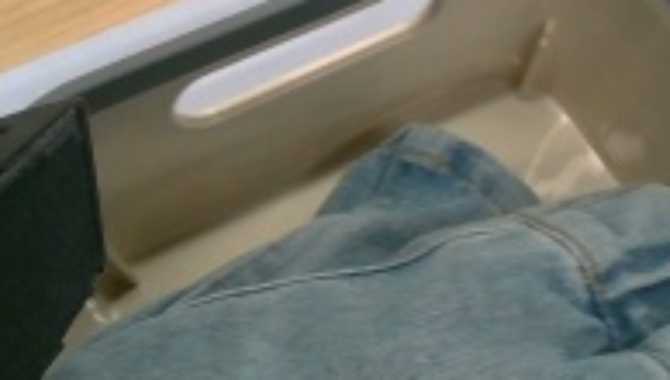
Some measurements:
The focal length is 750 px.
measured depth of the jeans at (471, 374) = 6.2 in.
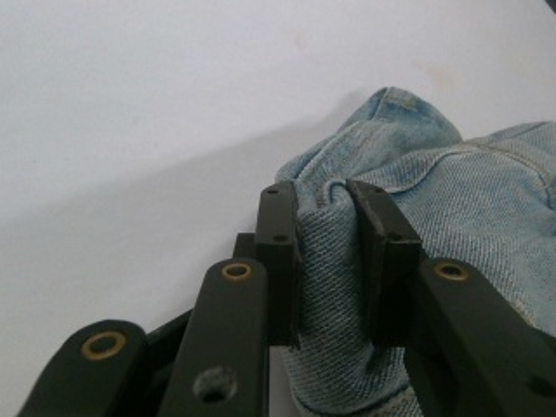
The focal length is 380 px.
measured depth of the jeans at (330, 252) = 3.6 in.
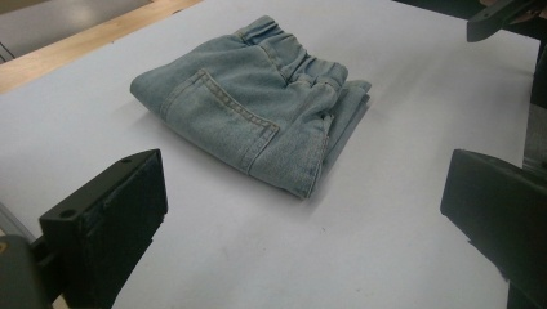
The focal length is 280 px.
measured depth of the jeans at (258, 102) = 10.1 in.
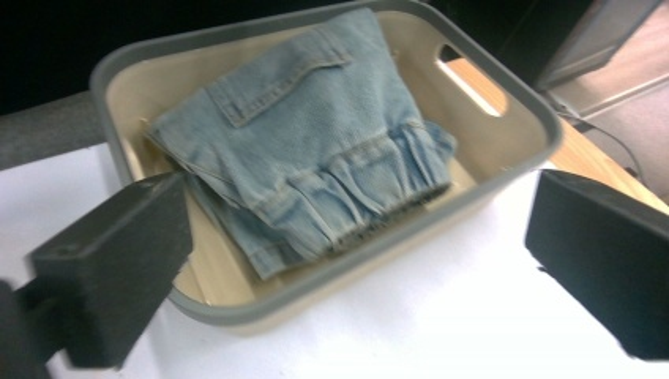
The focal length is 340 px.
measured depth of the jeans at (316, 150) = 8.9 in.
